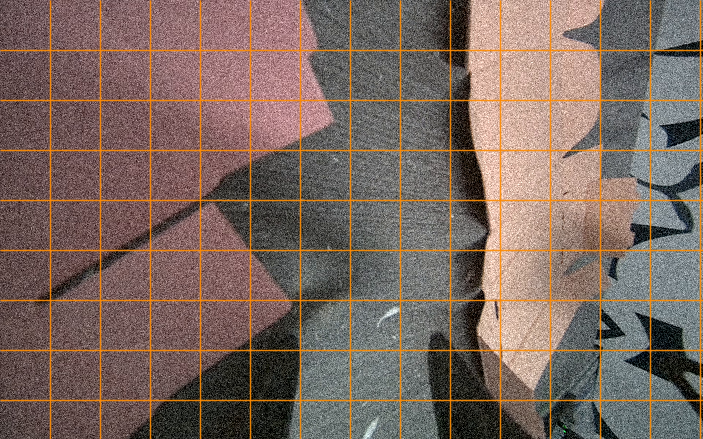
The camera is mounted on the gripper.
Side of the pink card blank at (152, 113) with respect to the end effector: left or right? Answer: left
